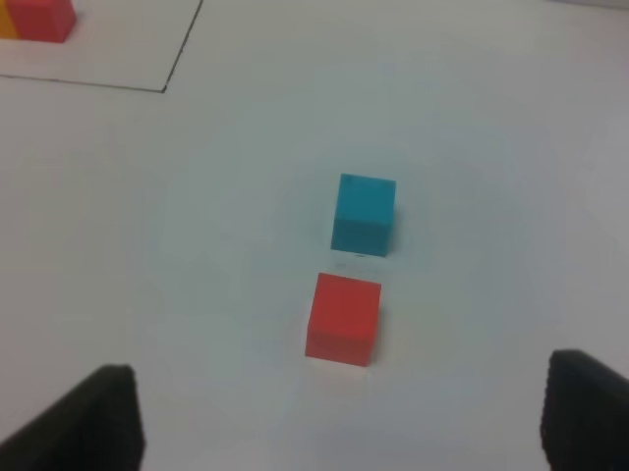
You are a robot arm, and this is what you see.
the spot at (304, 147) distance from viewpoint (cm) = 50.5
distance from camera to the spot at (418, 328) (cm) = 40.6
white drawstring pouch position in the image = not visible
